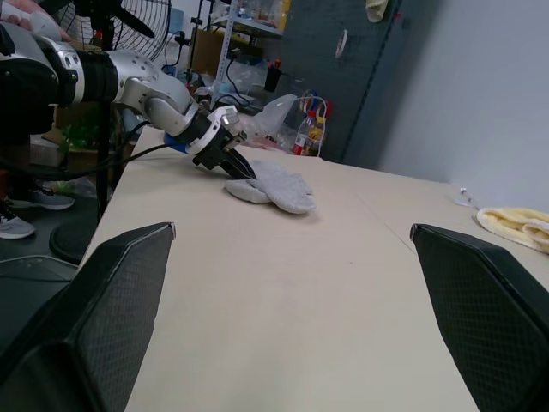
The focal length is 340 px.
Input: What distance is there between the socks at pixel (274, 184) and point (438, 294)? Give it in mm.
Output: 418 mm
Input: Tell me the distance from the viewpoint to point (153, 275). Give it in mm.
Output: 87 mm
Input: The socks at pixel (274, 184) closer than point (306, 147)? True or false?
Output: True
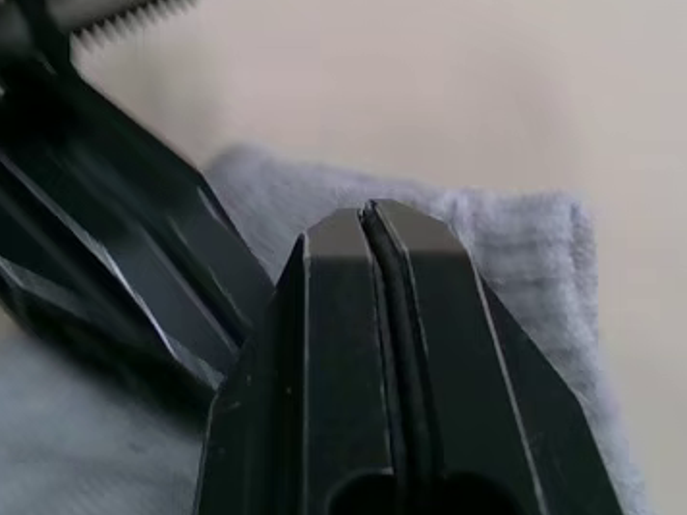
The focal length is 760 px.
Input: What distance is there between the socks at pixel (523, 245) and point (103, 323)? Give it in mm.
Output: 55 mm
Input: Tell me the distance from the viewpoint to point (164, 220). Give it in mm.
Output: 101 mm
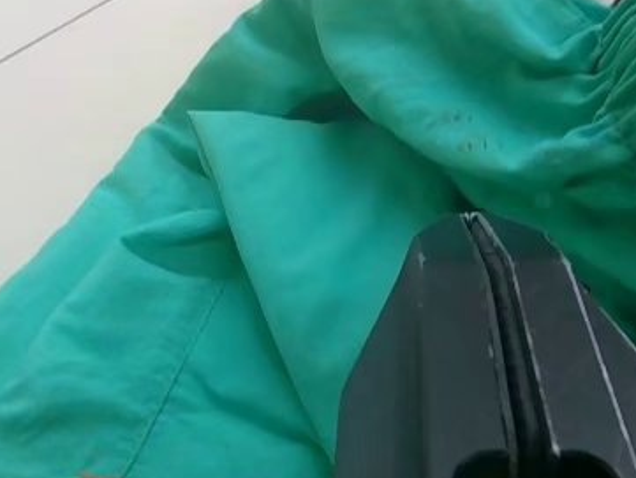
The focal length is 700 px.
Input: What distance is there between point (261, 438) and point (458, 367)? Give it in mm.
Output: 61 mm
Input: Tell me the distance from the viewpoint to point (458, 367). Give it in mm.
Output: 63 mm
